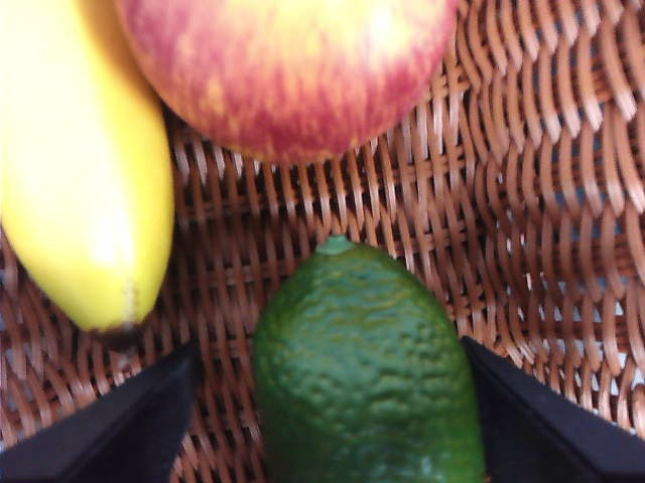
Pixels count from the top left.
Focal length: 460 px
Distance of the yellow banana from the gripper fingertips?
7.3 cm.
Distance of the avocado from the gripper fingertips?
3.2 cm.
Distance of the red-yellow apple from the gripper fingertips?
7.4 cm.
Distance of the wicker basket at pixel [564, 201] from the gripper fingertips?
7.2 cm.
